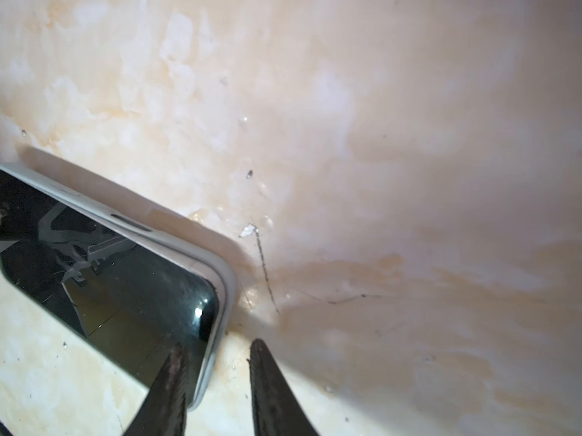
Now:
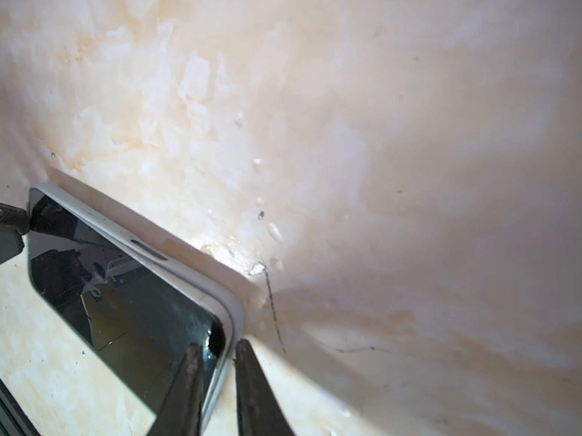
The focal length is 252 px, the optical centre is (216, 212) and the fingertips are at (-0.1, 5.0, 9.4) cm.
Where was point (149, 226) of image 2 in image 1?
[133, 198]
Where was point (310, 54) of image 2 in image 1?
[294, 6]
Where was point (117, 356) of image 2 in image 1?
[106, 339]
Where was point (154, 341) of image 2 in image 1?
[142, 316]
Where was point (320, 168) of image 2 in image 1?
[308, 120]
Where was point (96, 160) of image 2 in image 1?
[73, 133]
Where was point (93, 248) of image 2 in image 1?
[71, 231]
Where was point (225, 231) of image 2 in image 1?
[213, 195]
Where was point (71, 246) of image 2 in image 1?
[47, 231]
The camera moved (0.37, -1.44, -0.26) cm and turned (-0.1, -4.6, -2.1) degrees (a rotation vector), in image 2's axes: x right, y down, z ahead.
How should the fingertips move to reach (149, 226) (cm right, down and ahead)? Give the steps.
Match in image 1: (133, 198)
Lens distortion: small
Corrected for the turn = (133, 198) rotated by (0.1, 4.6, 2.1) degrees = (155, 195)
Shift in y = 195 − 226 = -31 px
Pixels from centre = 195 − 212 = -17 px
Depth = (focal length × move down − pixels from centre × move ahead) / shift = (252 × (-1.44) − (-17) × (-0.26)) / (-31) = (-362.88 − 4.42) / (-31) = -367.3 / (-31) = 11.8 cm
Right of the camera = (x − centre x) × depth / focal length = (149 − 216) × 11.8 / 252 = -3.1 cm
Down from the camera = (y − centre y) × depth / focal length = (226 − 212) × 11.8 / 252 = 0.7 cm
From the fingertips = (right, down, depth) − fingertips = (-3.1, 0.7, 11.8) − (-0.1, 5.0, 9.4) = (-3.0, -4.3, 2.4) cm
Between the fingers? no
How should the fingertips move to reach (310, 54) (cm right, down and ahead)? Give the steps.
Match in image 1: (294, 6)
Lens distortion: small
Corrected for the turn = (294, 6) rotated by (0.1, 4.6, 2.1) degrees = (325, 3)
Shift in y = 3 − 54 = -51 px
Pixels from centre = 3 − 212 = -209 px
Depth = (focal length × move down − pixels from centre × move ahead) / shift = (252 × (-1.44) − (-209) × (-0.26)) / (-51) = (-362.88 − 54.34) / (-51) = -417.22 / (-51) = 8.2 cm
Right of the camera ≈ 3.0 cm
Down from the camera ≈ -4.8 cm
From the fingertips = (right, down, depth) − fingertips = (3.0, -4.8, 8.2) − (-0.1, 5.0, 9.4) = (3.1, -9.8, -1.2) cm
Between the fingers? no
